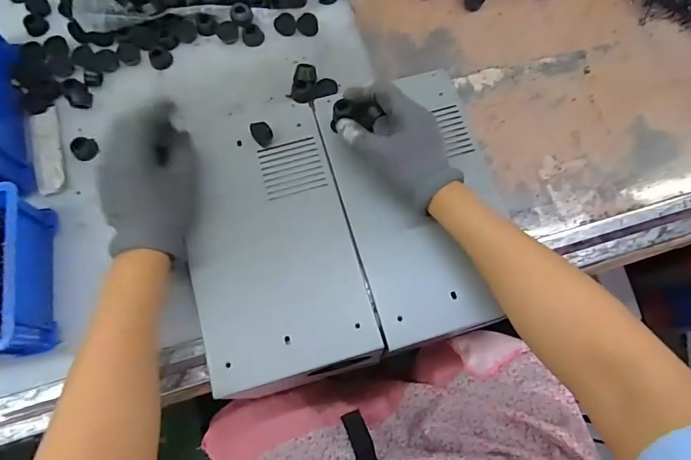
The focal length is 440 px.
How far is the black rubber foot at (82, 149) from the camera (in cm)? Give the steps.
Endpoints: (70, 150), (99, 150)
Actual size: about 3.1 cm
Apparent size = 99 - 70 = 29 px
Depth = focal length * actual size / apparent size = 440 * 3.1 / 29 = 47.0 cm
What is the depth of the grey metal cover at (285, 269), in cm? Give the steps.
Endpoints: (235, 112), (301, 383)
Actual size: about 27.3 cm
Apparent size = sqrt((301 - 235)^2 + (383 - 112)^2) = 279 px
Depth = focal length * actual size / apparent size = 440 * 27.3 / 279 = 43.1 cm
